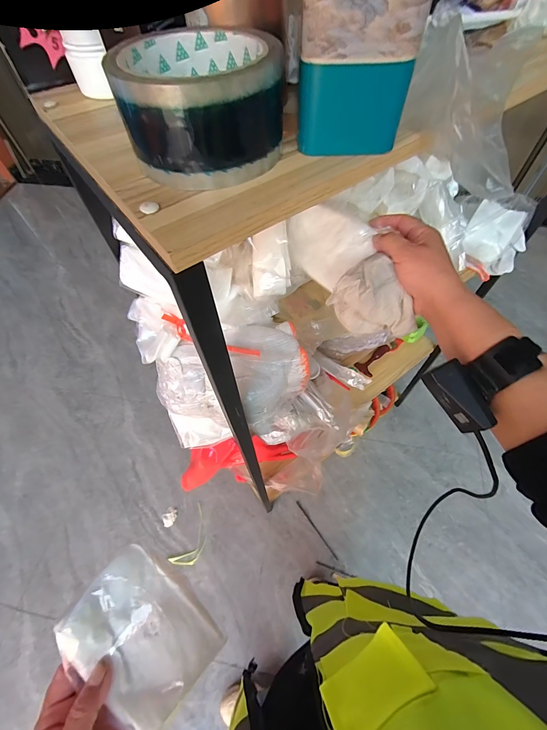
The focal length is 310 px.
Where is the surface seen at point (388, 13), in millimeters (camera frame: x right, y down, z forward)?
(54, -166, 148)

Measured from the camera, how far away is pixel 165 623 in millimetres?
295

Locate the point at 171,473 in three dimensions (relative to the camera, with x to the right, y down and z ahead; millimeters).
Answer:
(-428, 455, 1312)

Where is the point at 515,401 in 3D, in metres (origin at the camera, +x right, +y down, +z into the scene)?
(0.217, 0.033, 0.281)

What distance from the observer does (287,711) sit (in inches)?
11.16

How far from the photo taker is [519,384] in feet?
0.909

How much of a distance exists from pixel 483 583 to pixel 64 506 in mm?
1554

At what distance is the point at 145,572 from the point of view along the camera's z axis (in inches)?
12.46

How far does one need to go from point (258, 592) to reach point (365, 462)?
615 millimetres

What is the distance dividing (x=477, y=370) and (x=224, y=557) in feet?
3.735

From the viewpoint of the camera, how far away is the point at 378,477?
3.933ft

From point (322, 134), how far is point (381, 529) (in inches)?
49.24

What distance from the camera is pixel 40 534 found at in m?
1.199

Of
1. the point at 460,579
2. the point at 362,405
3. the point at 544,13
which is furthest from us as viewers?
the point at 460,579

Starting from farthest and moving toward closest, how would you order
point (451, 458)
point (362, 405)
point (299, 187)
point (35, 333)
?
point (35, 333), point (451, 458), point (362, 405), point (299, 187)

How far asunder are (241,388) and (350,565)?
3.402 ft

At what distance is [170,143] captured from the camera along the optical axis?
0.588ft

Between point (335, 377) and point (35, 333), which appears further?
point (35, 333)

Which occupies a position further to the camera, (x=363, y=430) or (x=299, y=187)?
(x=363, y=430)

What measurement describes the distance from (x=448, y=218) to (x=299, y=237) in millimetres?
377

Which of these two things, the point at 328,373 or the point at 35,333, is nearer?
the point at 328,373

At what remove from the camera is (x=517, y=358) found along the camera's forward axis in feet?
0.905

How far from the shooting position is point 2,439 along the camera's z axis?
1.375 metres
